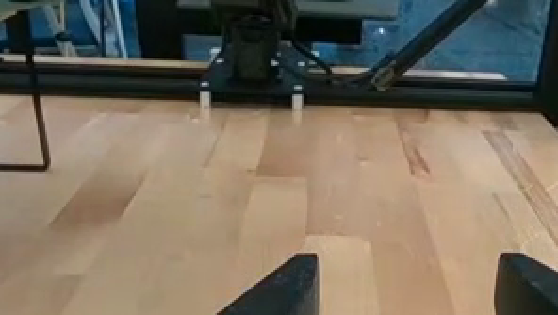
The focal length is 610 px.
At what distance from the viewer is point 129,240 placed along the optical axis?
457 millimetres

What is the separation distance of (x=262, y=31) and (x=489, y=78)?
311 millimetres

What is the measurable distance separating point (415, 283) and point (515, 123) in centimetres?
39.0

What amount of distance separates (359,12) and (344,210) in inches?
21.98

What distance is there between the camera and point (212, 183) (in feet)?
1.79

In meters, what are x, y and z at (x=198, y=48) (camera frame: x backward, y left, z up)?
(-1.116, 0.138, 0.193)

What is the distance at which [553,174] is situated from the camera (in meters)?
0.58

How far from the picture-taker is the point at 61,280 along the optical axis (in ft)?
1.35

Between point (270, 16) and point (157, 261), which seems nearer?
point (157, 261)

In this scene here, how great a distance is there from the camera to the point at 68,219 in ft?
1.60

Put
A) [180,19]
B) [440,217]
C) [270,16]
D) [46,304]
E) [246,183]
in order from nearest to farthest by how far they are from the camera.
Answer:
1. [46,304]
2. [440,217]
3. [246,183]
4. [270,16]
5. [180,19]

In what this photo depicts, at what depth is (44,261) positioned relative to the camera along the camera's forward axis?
433 mm

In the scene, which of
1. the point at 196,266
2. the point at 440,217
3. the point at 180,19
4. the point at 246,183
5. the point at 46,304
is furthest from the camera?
the point at 180,19

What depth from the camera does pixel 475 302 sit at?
38.5 centimetres

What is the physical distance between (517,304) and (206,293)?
12.76 inches

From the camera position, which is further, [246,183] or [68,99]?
[68,99]

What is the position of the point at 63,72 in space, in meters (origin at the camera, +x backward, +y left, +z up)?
(-0.814, 0.269, 0.107)

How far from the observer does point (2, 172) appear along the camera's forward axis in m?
0.56

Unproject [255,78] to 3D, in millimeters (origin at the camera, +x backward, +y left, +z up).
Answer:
(-752, 26, 95)

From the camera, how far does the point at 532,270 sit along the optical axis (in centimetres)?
9.1

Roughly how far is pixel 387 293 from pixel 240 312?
1.081 feet

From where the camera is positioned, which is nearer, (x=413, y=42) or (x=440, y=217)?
(x=440, y=217)
